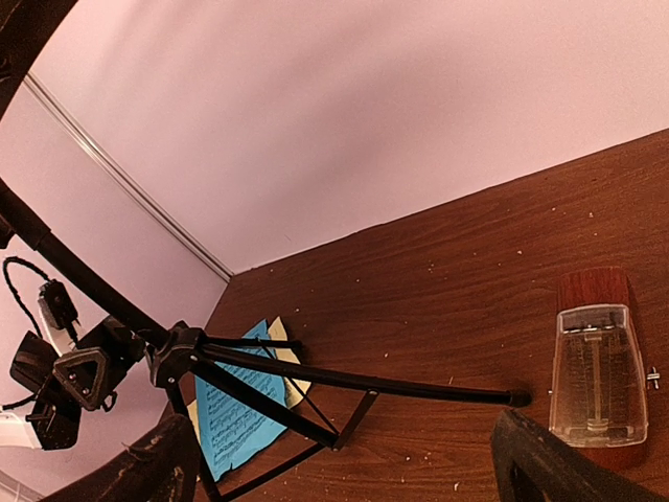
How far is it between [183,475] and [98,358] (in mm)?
273

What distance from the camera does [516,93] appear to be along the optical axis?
434 mm

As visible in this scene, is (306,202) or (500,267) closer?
(500,267)

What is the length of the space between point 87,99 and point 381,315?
0.860m

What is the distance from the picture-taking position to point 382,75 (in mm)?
487

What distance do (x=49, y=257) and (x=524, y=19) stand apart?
57.5 cm

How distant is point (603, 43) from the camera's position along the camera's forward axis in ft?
1.087

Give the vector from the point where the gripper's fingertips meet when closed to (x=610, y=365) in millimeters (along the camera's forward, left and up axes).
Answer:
(45, -136, -5)

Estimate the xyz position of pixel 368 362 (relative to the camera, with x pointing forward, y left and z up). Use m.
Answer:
(0.469, -0.040, -0.156)

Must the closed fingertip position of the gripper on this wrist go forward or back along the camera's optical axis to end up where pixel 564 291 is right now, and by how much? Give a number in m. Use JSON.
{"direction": "forward", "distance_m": 0.058}

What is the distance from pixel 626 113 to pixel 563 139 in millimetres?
115

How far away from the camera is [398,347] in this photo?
45.4cm

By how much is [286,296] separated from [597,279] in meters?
0.632

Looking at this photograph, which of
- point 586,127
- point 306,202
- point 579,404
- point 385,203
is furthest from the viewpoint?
point 306,202

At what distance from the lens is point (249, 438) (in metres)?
0.488

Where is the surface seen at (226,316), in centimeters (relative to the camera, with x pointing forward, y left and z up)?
(83.5, 27.8, -16.8)

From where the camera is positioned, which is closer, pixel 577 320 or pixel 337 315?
pixel 577 320

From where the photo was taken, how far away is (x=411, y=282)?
52.4 centimetres

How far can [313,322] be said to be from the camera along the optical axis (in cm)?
60.8

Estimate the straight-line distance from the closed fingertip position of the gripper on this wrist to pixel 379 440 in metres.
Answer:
0.329

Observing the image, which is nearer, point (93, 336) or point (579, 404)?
point (579, 404)

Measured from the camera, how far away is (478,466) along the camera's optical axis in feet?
0.923

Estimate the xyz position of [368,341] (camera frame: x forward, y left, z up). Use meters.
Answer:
(0.496, -0.042, -0.133)

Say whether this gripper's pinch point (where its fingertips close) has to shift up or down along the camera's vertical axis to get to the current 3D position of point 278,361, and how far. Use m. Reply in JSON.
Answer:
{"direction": "down", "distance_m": 0.034}

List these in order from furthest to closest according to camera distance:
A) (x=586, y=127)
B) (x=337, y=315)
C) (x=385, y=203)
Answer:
(x=385, y=203) → (x=337, y=315) → (x=586, y=127)

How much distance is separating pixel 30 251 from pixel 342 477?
2.628 feet

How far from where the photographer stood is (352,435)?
1.301ft
